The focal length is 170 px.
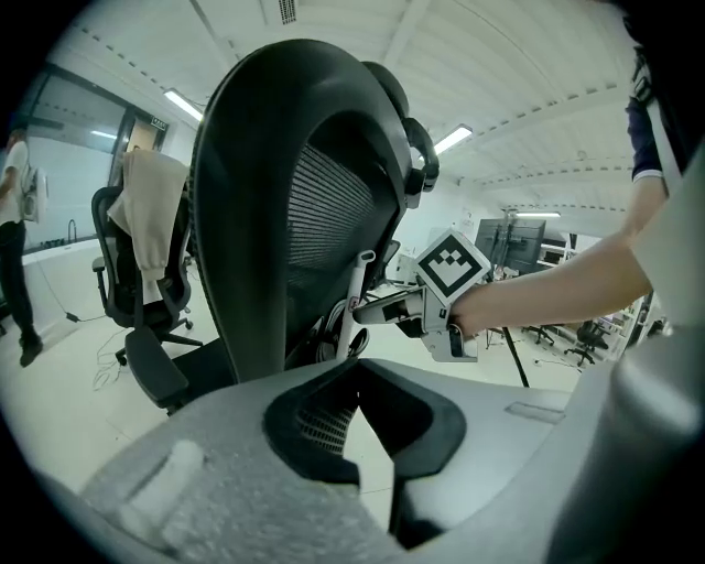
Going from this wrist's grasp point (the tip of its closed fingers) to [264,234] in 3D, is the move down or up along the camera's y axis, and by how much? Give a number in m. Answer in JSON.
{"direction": "up", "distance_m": 0.075}

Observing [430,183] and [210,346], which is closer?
[430,183]

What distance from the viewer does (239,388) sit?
0.064 meters

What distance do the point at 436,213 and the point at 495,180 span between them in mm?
1604

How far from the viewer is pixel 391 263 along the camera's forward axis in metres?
3.585

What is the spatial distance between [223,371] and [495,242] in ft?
9.777

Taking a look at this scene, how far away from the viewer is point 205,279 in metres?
0.067

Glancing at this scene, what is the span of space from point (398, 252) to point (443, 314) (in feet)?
11.330

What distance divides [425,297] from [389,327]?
1.785 metres

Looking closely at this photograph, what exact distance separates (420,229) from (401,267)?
3.016 feet

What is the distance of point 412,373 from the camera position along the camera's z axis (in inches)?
3.17

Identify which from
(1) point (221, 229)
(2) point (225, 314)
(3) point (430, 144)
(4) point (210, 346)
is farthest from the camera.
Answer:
(4) point (210, 346)

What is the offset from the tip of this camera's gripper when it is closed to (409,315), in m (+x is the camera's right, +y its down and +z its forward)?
(0.068, -0.003, 0.111)

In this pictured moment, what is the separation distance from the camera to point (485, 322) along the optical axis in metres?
0.183

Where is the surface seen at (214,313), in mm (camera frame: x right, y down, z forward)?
(-83, 20, 80)

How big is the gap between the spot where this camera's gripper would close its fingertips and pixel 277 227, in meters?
0.097

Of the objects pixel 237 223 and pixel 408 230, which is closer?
pixel 237 223

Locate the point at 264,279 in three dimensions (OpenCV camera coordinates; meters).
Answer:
(-0.049, 0.000, 0.084)

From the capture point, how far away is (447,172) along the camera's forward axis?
123.19 inches

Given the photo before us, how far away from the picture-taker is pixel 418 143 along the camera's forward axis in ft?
0.725

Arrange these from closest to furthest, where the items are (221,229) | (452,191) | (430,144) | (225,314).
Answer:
(221,229) < (225,314) < (430,144) < (452,191)

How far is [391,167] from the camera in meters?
0.161

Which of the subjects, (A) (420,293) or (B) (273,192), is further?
(A) (420,293)

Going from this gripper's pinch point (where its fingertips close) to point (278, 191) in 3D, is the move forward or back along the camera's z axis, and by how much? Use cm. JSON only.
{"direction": "back", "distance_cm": 4.5}

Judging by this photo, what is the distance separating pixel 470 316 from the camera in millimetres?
191

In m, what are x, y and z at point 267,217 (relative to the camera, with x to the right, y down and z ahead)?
(-0.040, -0.028, 0.068)

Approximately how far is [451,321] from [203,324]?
5.640 ft
